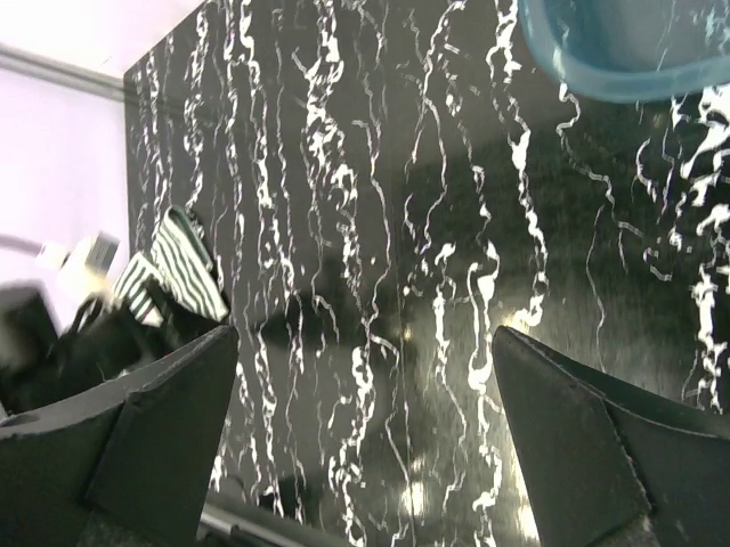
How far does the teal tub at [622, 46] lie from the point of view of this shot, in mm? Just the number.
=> 301
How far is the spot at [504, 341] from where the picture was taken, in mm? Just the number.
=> 137
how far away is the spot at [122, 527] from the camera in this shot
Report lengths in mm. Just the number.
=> 80
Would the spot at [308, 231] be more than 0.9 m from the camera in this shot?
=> no
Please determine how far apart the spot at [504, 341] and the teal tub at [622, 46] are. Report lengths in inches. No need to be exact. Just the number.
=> 11
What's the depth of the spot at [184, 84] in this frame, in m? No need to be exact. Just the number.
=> 0.68
